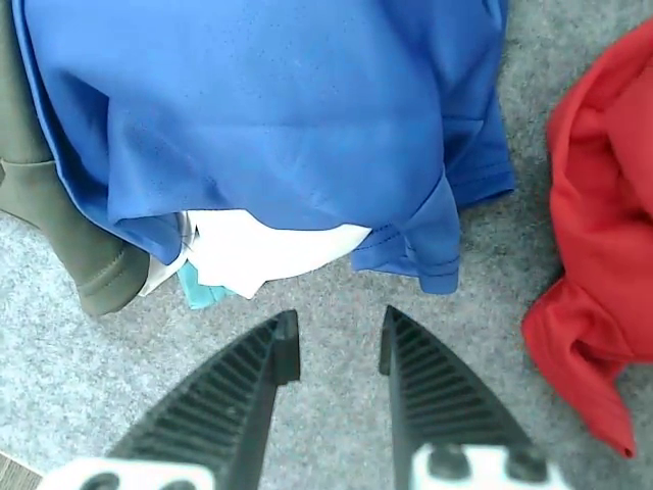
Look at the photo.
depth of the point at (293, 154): 139 mm.
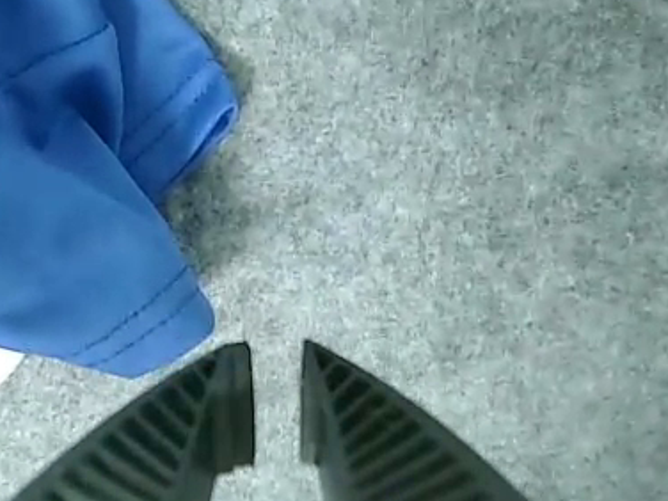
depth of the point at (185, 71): 214 mm.
